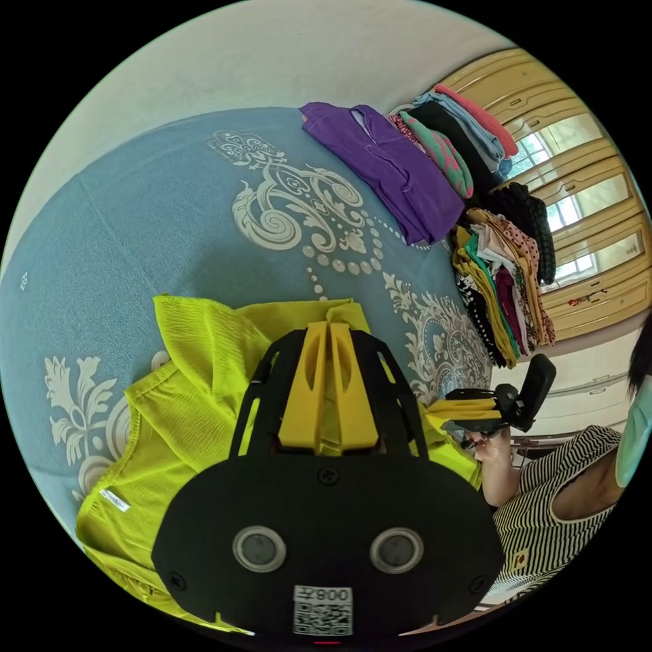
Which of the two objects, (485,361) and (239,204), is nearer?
(239,204)

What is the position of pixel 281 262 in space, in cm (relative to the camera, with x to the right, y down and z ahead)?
(-5.4, -8.0, 20.9)

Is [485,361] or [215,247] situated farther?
[485,361]

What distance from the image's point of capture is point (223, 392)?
0.125 metres

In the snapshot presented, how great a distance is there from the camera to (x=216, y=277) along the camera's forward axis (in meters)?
0.170

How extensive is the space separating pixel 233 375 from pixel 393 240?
1.156 ft

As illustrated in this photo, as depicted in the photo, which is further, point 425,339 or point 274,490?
point 425,339

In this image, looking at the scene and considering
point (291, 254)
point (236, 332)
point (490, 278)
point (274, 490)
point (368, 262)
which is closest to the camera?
point (274, 490)

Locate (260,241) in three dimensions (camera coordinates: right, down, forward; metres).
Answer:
(-0.079, -0.105, 0.200)

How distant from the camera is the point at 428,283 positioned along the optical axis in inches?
14.28

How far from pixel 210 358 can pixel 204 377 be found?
0.015 meters

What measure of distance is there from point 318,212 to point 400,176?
0.774 ft

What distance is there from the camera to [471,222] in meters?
0.493

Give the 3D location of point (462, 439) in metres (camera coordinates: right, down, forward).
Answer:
(0.311, 0.249, 0.329)

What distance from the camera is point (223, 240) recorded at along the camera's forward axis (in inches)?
7.00

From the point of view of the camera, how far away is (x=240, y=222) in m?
0.191

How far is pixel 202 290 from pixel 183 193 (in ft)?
0.464

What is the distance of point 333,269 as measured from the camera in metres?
0.244

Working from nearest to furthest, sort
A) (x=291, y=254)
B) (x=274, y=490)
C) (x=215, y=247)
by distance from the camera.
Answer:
1. (x=274, y=490)
2. (x=215, y=247)
3. (x=291, y=254)

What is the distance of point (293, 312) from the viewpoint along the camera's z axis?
0.192 meters

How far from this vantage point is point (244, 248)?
0.622ft

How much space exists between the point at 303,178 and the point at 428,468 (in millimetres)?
372

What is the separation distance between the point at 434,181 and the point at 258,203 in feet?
1.529
